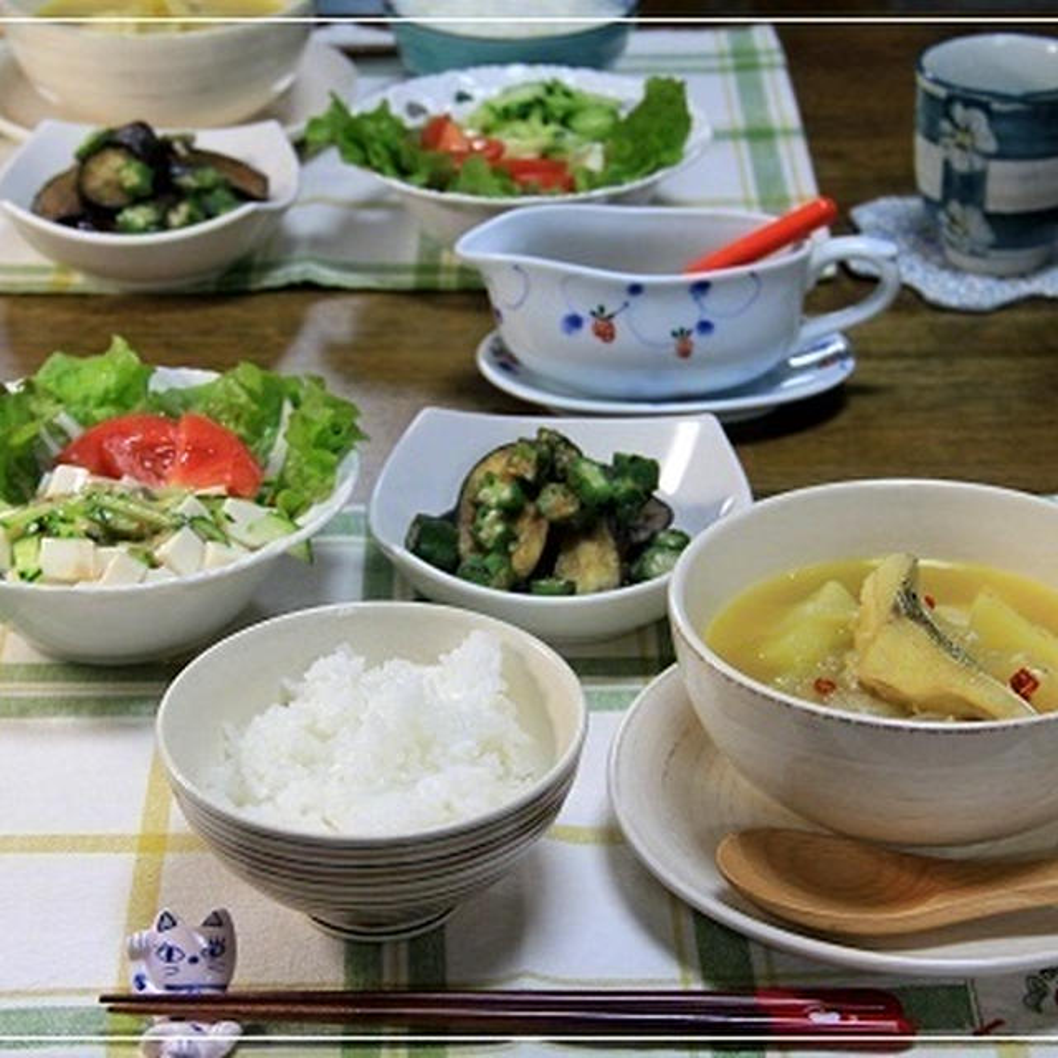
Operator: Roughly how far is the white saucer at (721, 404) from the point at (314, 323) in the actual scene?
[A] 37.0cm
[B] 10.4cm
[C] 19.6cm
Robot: C
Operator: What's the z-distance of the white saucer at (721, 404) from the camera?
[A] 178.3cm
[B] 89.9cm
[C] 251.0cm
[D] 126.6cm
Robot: D
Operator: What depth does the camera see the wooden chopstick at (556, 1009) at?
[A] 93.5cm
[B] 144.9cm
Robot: A
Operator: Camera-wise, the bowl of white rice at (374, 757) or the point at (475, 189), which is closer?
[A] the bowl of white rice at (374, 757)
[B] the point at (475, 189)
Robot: A
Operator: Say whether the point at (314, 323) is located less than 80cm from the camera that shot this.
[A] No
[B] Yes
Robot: A
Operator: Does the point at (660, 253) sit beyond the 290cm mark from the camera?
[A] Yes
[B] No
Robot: B
